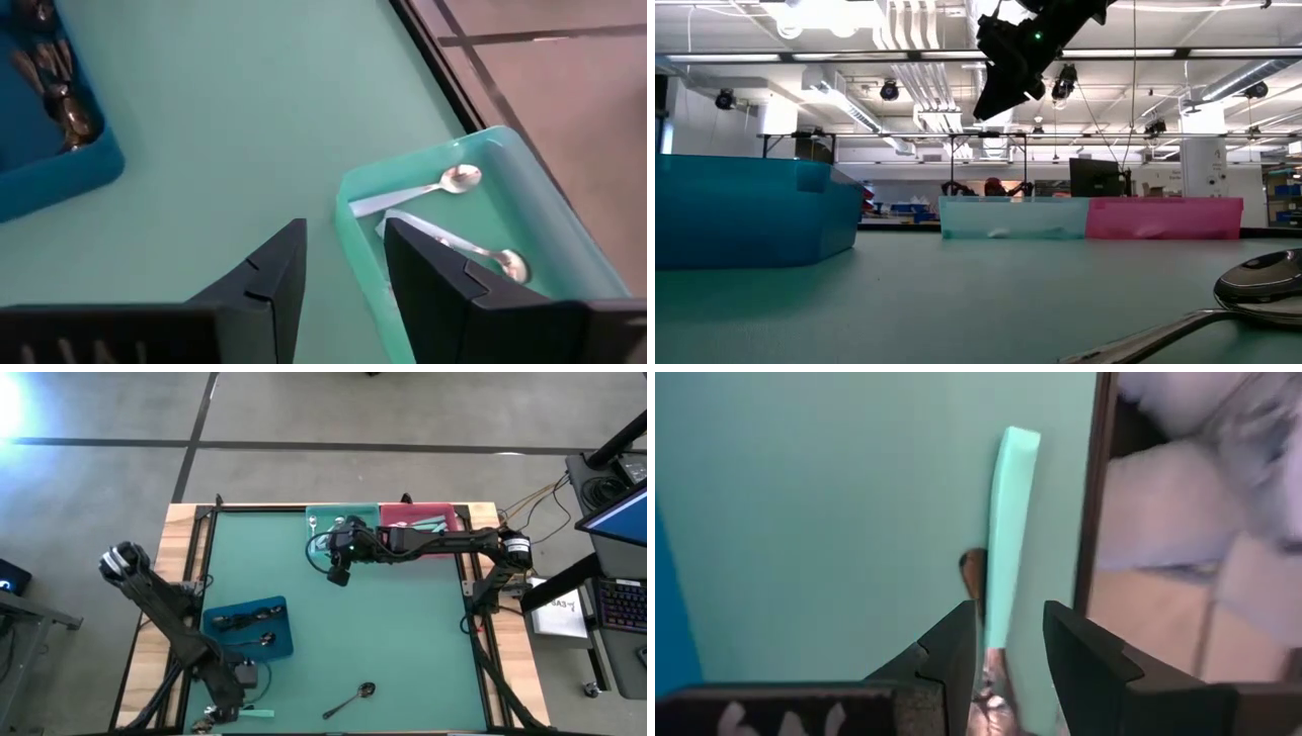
<question>How far into the scene is the mint-handled spoon located at <1004, 544>, counting from the camera, in inches? Reply in plain English.</question>
<answer>6.6 inches or so.</answer>
